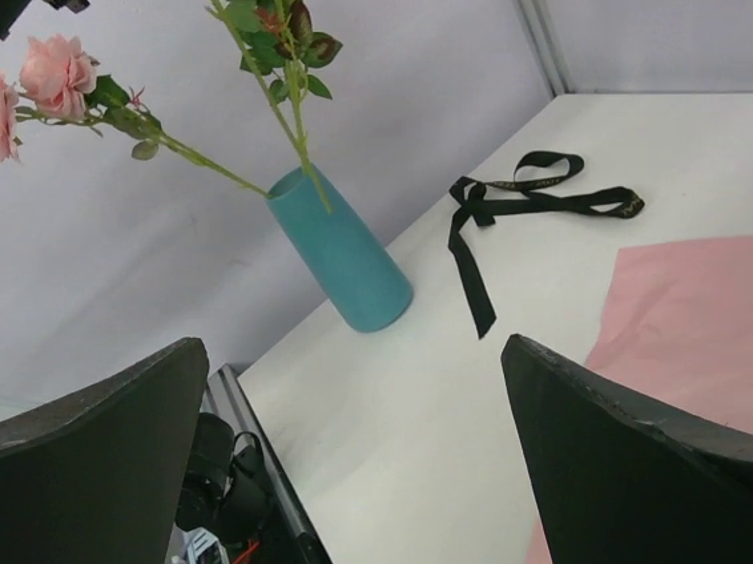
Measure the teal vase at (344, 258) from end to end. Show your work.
Physical size ≈ 22.0 cm
Edge pixels: (283, 178), (392, 321)
Size in the image = √((392 − 283)² + (321 − 178)²) = 180 px
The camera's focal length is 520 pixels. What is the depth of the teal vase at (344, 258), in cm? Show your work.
Distance = focal length × physical size / size in the image = 520 × 22.0 / 180 = 63.6 cm
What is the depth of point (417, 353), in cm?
60.1
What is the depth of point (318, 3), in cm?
70.1
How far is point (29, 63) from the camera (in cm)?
44.8
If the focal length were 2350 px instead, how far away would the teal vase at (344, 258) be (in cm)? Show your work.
Distance = focal length × physical size / size in the image = 2350 × 22.0 / 180 = 287.2 cm
